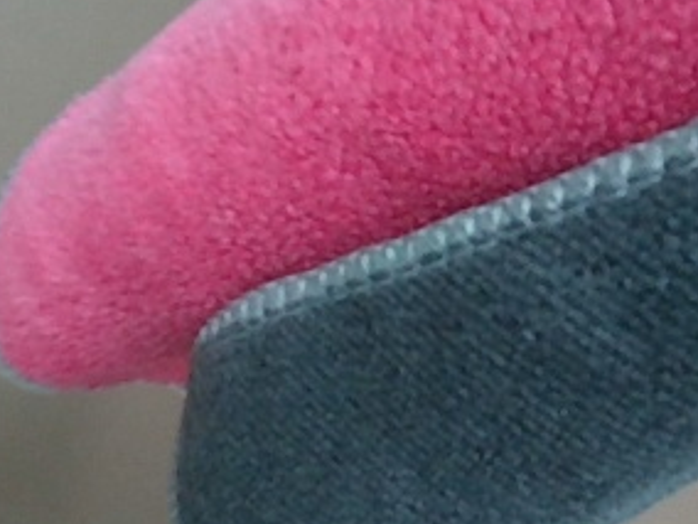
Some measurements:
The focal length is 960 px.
The estimated depth of the spot at pixel x=369, y=232 from the camera is 154 millimetres.
The range from the camera to the spot at pixel x=605, y=387 is 135 millimetres.
In this image, the depth of the spot at pixel x=195, y=522 is roughly 177 millimetres.
The spot at pixel x=35, y=343 sits 190 millimetres from the camera.
